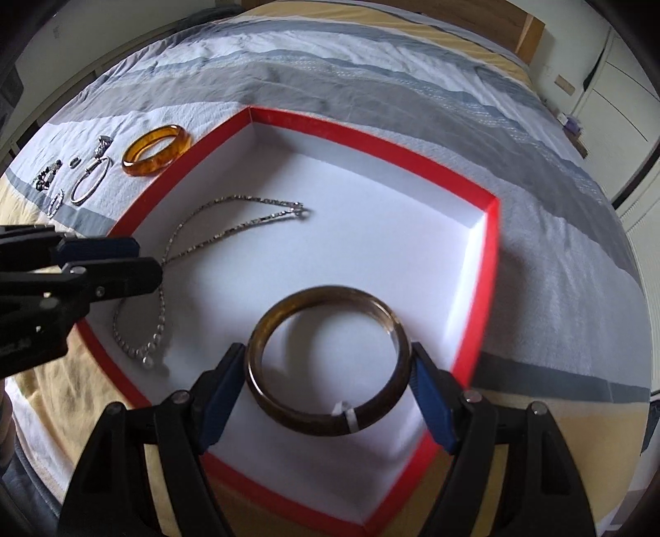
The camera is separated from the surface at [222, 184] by 18 cm.
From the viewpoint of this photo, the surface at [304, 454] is 11 cm away.
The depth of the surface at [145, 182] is 17 cm.
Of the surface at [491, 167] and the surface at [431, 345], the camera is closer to the surface at [431, 345].
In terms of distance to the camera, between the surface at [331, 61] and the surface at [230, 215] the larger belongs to the surface at [331, 61].
